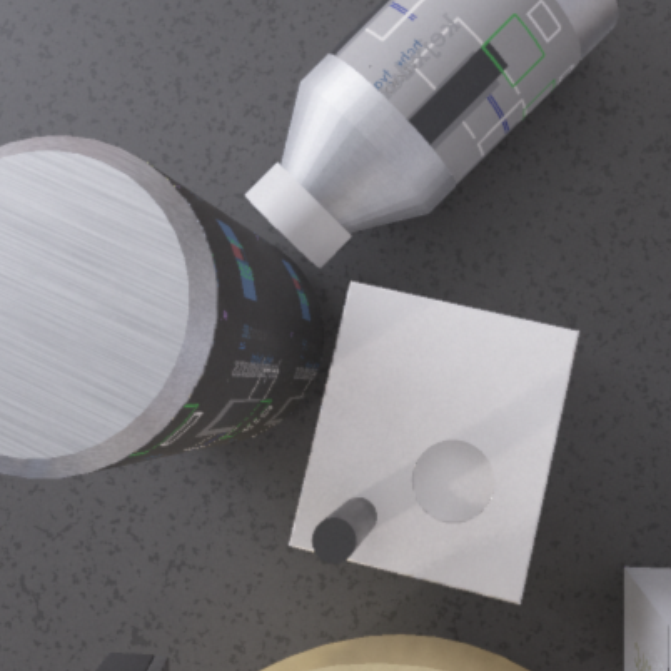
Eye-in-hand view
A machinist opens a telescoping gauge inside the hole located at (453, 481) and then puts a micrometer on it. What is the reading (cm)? 2.0 centimetres
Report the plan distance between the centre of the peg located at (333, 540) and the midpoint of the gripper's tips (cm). 2.0 centimetres
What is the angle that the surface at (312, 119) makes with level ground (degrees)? 41°
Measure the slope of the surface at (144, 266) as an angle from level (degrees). 0°
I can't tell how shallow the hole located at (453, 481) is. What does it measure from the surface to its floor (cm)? 0.4 centimetres
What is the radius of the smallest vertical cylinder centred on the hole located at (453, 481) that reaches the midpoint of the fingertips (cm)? 1.4 centimetres
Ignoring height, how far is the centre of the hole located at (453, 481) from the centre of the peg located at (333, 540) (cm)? 2.4 centimetres
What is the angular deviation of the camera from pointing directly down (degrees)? 10°
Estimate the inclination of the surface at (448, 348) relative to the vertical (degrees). 90°
